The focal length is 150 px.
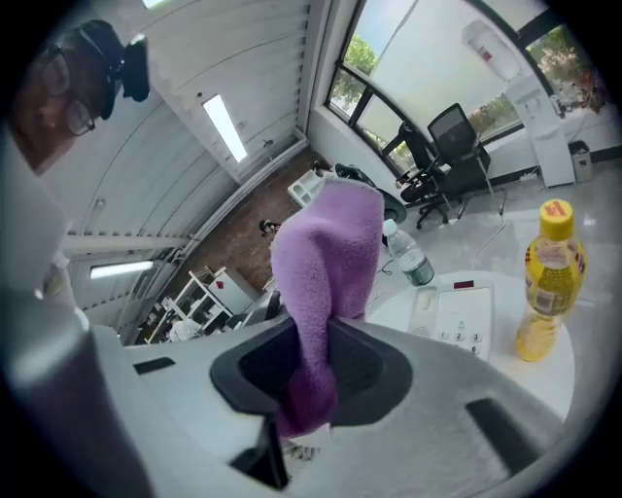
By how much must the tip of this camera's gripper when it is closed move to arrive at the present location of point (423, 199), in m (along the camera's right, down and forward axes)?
(1.430, -0.637, 1.485)

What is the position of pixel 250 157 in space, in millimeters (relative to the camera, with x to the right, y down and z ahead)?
(-1313, -1836, 2653)

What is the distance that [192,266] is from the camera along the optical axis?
3.029 meters

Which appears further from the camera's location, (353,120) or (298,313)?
(353,120)

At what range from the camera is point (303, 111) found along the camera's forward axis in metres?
2.302

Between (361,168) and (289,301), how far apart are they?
3.172 metres

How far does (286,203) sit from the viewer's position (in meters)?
3.286

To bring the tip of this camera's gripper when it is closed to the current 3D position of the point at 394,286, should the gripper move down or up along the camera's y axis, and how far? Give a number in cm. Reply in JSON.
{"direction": "down", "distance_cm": 37.2}

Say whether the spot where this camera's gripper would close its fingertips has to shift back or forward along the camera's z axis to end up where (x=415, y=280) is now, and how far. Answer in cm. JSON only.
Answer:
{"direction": "forward", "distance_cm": 18.6}

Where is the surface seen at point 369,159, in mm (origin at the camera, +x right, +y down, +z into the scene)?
(1028, -1564, 2346)

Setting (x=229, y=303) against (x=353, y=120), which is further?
(x=229, y=303)

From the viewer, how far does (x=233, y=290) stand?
8.544ft

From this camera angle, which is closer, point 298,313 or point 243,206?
point 298,313

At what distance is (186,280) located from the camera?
3.002 metres

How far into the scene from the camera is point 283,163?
10.507 ft

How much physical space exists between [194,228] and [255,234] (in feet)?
5.186

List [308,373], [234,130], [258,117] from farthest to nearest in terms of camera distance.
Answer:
[258,117] > [234,130] > [308,373]

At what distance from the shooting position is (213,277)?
3.035 meters

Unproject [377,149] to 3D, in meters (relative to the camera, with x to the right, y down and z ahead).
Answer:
(1.181, -1.758, 2.284)

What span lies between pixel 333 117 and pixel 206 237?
3.811 meters

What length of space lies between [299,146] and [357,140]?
1339mm

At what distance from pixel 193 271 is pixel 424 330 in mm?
4281

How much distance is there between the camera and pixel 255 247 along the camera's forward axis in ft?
10.606

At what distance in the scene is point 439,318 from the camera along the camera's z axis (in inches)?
7.63

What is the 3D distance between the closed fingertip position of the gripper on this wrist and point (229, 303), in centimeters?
318.9

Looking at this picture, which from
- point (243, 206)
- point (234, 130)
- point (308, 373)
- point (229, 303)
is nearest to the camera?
point (308, 373)

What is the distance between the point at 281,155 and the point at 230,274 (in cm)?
273.0
